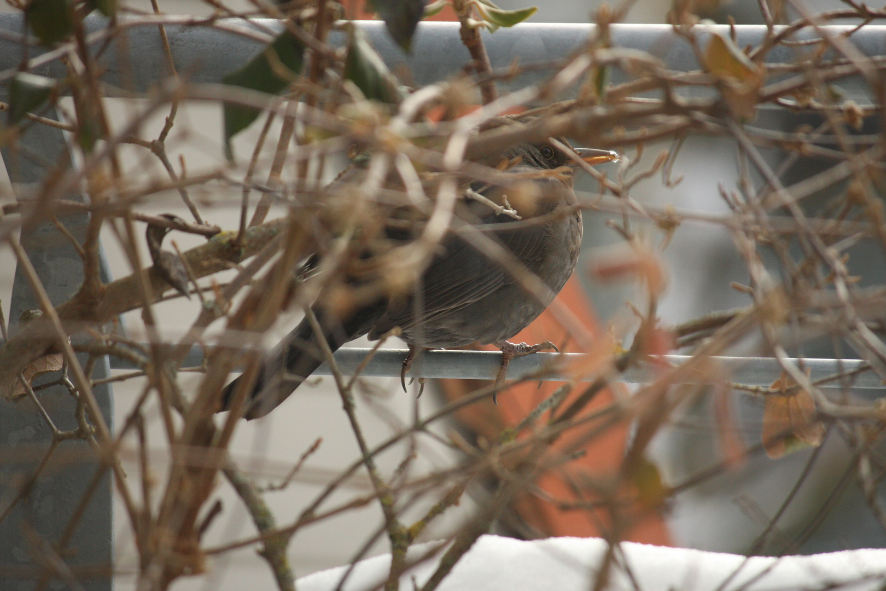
the surface at (x=444, y=37) depth estimate - 57.3 cm.
the bird perched on rail camera depth - 69.3 cm.
the surface at (x=411, y=1) z distance from camera - 42.0 cm.
depth of the surface at (x=508, y=308) - 71.9 cm.
3D dist the surface at (x=444, y=37) to the bird perched on rail @ (x=448, y=276) - 16.6 cm.
